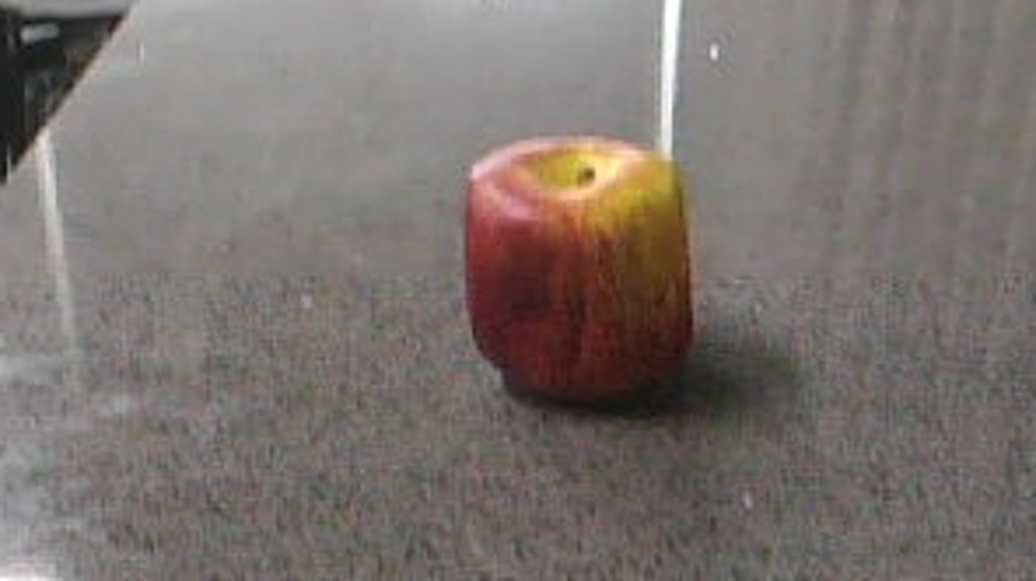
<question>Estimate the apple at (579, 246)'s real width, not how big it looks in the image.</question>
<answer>0.061 metres</answer>
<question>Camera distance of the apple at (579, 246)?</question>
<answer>0.462 metres</answer>
